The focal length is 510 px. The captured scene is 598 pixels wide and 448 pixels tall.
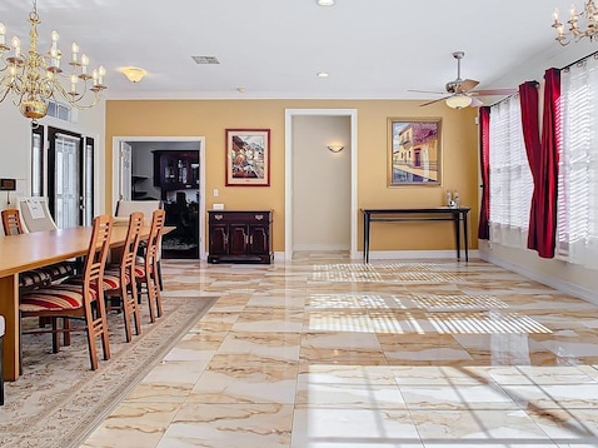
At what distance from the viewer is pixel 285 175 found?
8584 millimetres

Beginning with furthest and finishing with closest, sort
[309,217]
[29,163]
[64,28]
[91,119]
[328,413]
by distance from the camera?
1. [309,217]
2. [91,119]
3. [29,163]
4. [64,28]
5. [328,413]

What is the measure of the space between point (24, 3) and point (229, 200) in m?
4.49

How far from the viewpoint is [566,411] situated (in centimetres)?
254

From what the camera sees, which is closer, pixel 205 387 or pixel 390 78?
pixel 205 387

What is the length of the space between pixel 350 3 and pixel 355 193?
4.33m

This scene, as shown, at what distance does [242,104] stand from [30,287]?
17.1 feet

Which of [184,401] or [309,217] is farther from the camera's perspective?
[309,217]

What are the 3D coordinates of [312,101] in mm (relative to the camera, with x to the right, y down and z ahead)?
(224, -2054, 8564)

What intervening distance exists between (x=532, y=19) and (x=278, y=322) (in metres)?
3.81

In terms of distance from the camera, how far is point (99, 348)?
12.3ft

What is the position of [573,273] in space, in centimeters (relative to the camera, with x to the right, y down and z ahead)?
(294, 53, 542)

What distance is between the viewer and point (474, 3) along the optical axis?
4491 millimetres

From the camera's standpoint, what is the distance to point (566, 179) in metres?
5.35

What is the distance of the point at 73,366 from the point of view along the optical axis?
11.1ft

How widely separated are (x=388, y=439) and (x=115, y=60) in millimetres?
5974

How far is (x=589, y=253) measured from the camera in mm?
4911

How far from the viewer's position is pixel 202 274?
23.7 ft

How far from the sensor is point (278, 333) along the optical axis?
13.3 feet

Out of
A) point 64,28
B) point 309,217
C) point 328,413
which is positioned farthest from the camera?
point 309,217

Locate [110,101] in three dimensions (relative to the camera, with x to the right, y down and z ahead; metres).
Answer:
(-3.15, -2.05, 8.67)

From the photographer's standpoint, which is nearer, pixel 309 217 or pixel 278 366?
pixel 278 366

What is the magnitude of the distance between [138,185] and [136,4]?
526 cm
